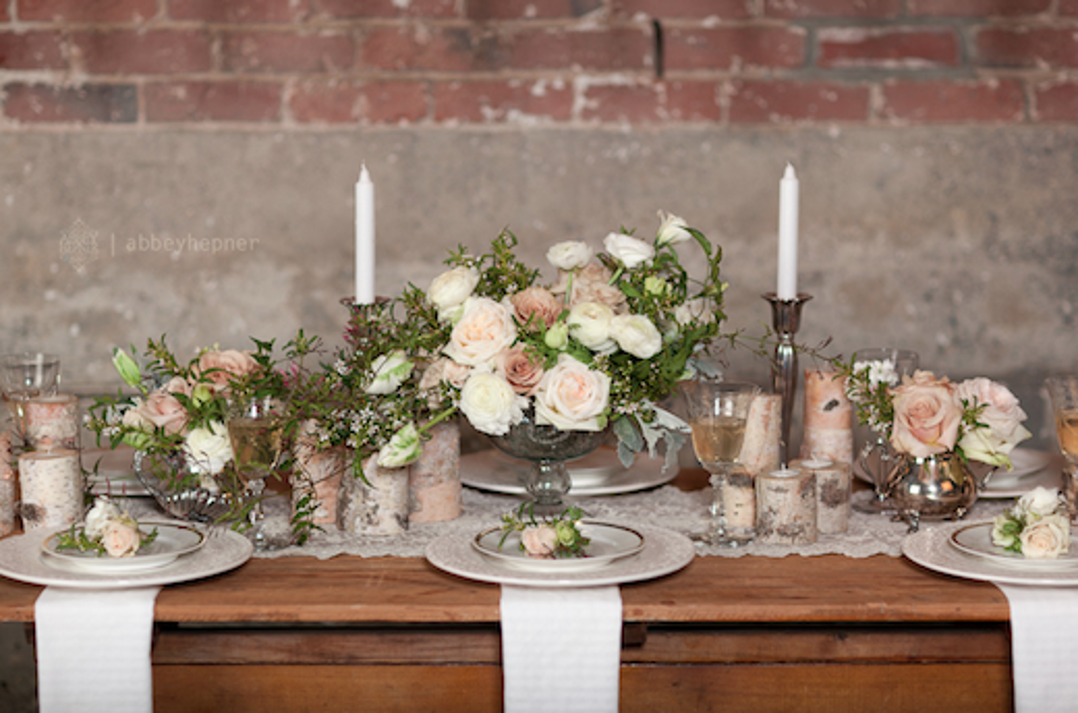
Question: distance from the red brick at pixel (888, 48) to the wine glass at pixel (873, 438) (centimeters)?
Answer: I'd say 86.5 cm.

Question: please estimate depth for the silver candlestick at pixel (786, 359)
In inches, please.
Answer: Maybe 79.7 in.

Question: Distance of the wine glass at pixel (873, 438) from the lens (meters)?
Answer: 1.999 m, roughly.

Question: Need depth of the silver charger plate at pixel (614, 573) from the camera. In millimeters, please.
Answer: Roughly 1643 mm.

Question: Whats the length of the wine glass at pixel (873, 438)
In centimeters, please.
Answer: 19.9 cm.

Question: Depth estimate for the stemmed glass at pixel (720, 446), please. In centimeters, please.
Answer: Roughly 180.2 cm from the viewpoint.

